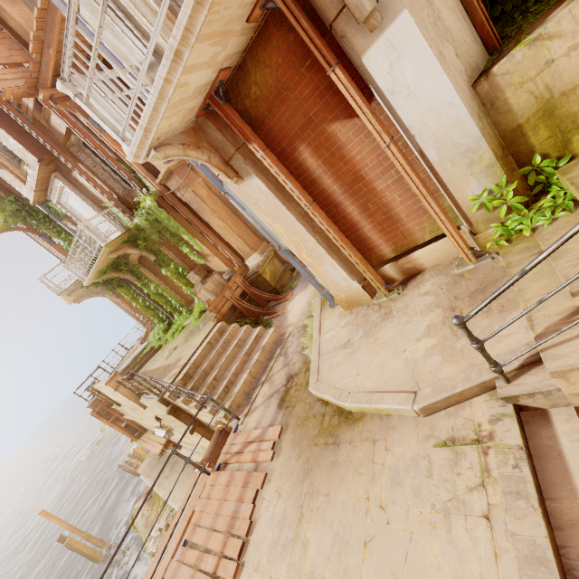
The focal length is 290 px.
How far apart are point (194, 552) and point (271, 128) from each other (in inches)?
266

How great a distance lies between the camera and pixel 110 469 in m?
36.0

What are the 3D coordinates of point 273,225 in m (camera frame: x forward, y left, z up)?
(5.37, 0.29, 1.18)

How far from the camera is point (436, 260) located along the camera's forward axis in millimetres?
4953

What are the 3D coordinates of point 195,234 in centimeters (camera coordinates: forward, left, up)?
(1145, 370, 217)

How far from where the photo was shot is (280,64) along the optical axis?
3.98 meters

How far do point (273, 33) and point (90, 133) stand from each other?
32.1 ft

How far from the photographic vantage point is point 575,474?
2.33m

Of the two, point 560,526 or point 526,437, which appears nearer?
point 560,526

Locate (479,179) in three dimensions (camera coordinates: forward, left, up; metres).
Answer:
(3.68, -2.42, 1.40)

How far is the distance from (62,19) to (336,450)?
12.4 meters

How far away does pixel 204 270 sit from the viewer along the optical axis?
1280 cm

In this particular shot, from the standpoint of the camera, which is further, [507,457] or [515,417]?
[515,417]

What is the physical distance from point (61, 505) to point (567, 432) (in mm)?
58893

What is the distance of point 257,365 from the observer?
24.5 feet

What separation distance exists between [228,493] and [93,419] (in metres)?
96.5

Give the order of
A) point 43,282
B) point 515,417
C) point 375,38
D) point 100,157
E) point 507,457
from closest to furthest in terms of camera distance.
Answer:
point 507,457
point 515,417
point 375,38
point 100,157
point 43,282

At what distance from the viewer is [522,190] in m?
3.62

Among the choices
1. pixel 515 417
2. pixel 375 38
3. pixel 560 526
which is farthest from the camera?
pixel 375 38

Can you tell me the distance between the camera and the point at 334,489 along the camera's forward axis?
11.8 ft

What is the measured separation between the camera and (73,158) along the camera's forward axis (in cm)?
1130

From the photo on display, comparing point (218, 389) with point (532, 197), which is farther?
point (218, 389)

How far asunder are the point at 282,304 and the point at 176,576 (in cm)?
682
